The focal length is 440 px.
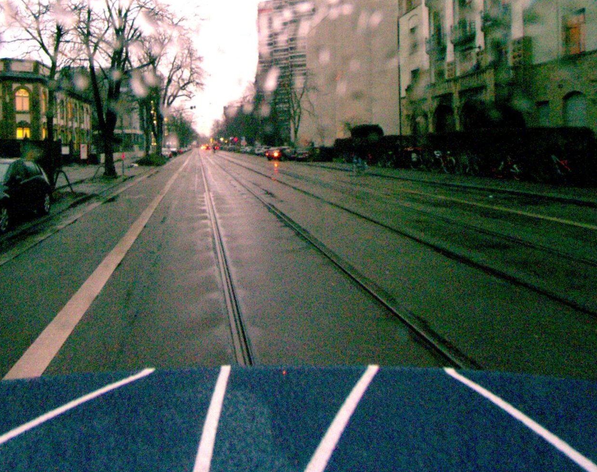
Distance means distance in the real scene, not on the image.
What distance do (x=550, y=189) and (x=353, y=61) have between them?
40.4 meters

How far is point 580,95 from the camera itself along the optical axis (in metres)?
21.7

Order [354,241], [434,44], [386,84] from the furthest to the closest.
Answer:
1. [386,84]
2. [434,44]
3. [354,241]

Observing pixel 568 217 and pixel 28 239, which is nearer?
pixel 28 239

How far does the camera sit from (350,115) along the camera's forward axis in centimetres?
5171

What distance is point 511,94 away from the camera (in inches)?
935

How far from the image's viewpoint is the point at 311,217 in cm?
998

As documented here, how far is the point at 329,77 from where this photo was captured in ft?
209

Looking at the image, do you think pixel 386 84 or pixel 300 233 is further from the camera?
pixel 386 84

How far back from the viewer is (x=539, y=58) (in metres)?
23.2

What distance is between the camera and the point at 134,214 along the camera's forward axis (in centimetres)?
1068

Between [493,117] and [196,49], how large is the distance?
37.8 m

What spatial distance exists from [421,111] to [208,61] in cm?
2493

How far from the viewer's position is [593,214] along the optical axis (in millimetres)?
10921

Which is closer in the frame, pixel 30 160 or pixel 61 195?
pixel 61 195

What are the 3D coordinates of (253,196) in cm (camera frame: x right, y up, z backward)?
(-158, 128, -1413)

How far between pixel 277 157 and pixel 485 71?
80.2 ft

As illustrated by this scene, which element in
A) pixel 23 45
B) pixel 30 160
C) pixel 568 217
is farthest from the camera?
pixel 30 160

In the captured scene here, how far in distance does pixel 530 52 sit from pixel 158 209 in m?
21.5

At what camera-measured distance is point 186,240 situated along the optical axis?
773 cm

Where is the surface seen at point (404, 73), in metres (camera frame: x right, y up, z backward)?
(8.67, 13.72, -36.76)

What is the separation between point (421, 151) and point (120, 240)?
2078 centimetres

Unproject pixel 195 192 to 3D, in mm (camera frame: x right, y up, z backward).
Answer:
(-3745, 1494, -15081)
